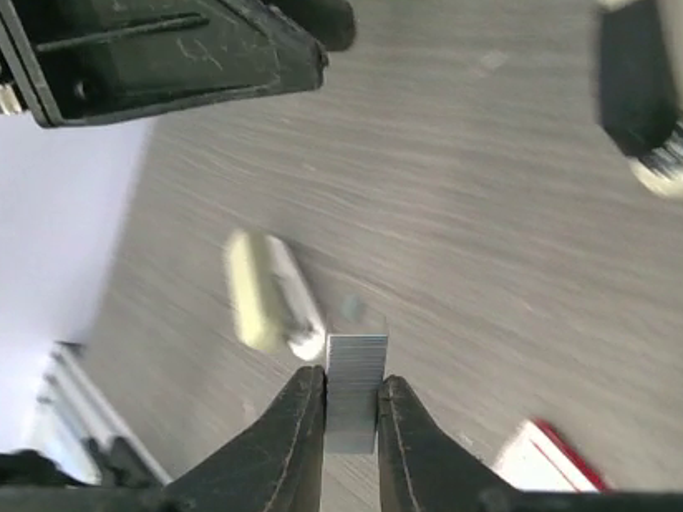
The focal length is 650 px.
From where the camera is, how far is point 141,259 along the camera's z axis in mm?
666

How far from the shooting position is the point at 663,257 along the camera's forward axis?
0.28m

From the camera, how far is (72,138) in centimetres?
72.5

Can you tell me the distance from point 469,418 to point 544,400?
45 millimetres

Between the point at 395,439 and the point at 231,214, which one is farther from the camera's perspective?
the point at 231,214

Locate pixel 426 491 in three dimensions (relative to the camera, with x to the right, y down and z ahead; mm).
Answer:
(10, 29, 77)

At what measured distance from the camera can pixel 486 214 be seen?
0.36 m

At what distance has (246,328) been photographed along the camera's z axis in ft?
1.36

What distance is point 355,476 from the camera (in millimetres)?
392

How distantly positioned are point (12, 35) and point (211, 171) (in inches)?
16.09

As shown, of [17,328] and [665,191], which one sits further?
[17,328]

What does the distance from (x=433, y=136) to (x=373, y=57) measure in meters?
0.09

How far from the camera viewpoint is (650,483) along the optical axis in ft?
0.87

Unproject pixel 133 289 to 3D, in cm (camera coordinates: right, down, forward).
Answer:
(-21.3, 3.5, 67.0)

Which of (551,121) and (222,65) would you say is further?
(551,121)

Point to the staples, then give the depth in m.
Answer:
[355,383], 0.137 m

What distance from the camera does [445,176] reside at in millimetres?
389

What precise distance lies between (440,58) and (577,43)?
0.10 meters
